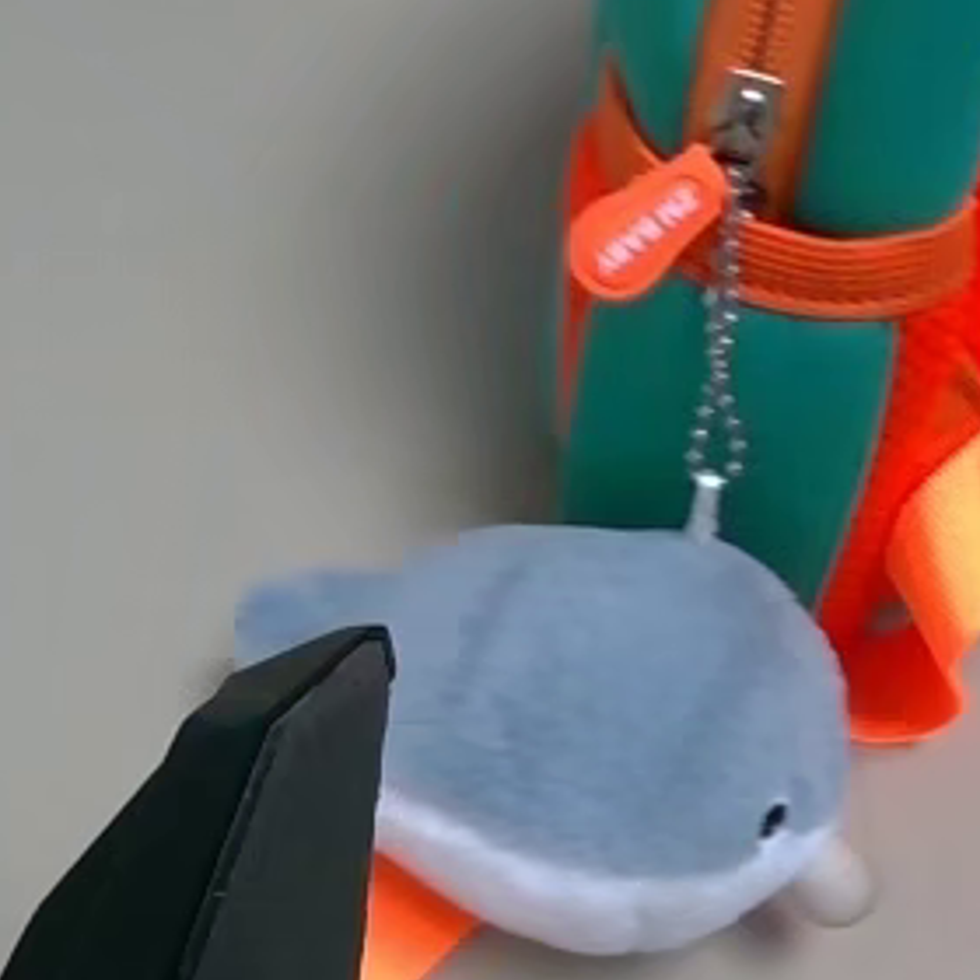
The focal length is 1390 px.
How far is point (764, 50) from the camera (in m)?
0.193
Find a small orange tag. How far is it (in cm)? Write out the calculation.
Pixel: (645, 222)
Edge pixels: (572, 276), (727, 181)
Apparent span = √((727 − 572)² + (276 − 181)²) = 182 px
Physical span ≈ 2.6 cm
Distance = focal length × physical span ÷ apparent span = 1390 × 2.6 ÷ 182 = 19.9 cm
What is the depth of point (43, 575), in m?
0.255
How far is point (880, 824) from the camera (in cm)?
25.4
